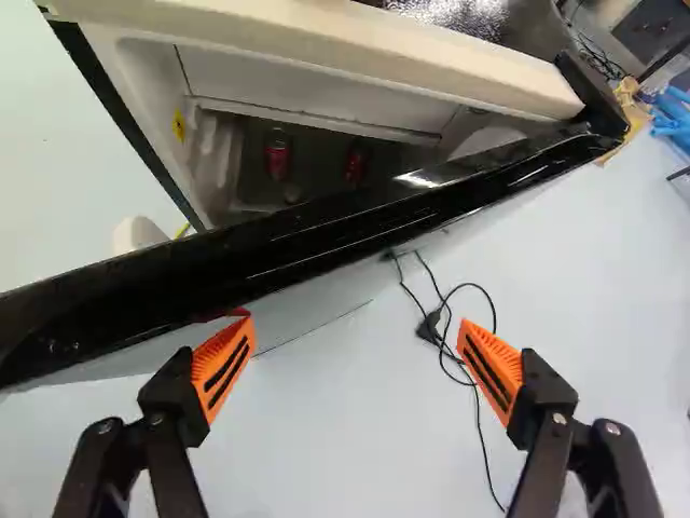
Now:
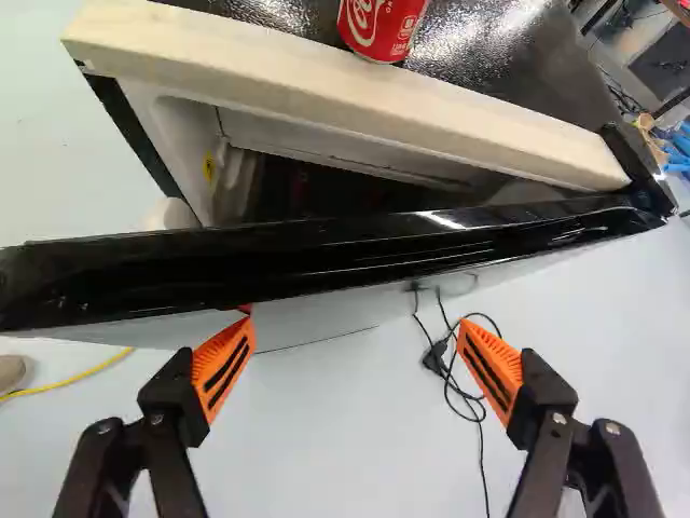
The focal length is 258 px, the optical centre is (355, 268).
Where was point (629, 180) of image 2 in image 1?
[582, 105]
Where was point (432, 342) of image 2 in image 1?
[426, 313]
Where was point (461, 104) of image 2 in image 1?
[412, 33]
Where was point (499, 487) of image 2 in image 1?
[498, 450]
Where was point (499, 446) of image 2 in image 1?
hidden
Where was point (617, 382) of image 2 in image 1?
[608, 343]
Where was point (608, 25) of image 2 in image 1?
out of view
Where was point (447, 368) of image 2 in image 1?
[441, 337]
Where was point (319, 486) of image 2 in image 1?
[323, 454]
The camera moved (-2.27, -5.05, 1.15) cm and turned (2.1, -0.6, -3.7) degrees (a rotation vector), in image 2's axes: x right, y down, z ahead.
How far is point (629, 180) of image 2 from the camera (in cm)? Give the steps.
In image 1: (582, 105)
Lens distortion: too large to triangulate
Depth ≈ 23.2 cm
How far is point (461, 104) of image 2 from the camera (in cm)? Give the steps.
In image 1: (412, 33)
Lens distortion: small
With the camera's turn undone = (412, 33) rotated by (-2.1, 0.6, 3.7) degrees = (427, 53)
Shift in y = 53 - 104 = -51 px
Pixels from centre = 53 - 268 = -215 px
Depth = (focal length · move down - pixels from centre · move ahead) / shift = (258 · (-5.05) - (-215) · 1.15) / (-51) = (-1302.9 - (-247.25)) / (-51) = -1055.65 / (-51) = 20.7 cm
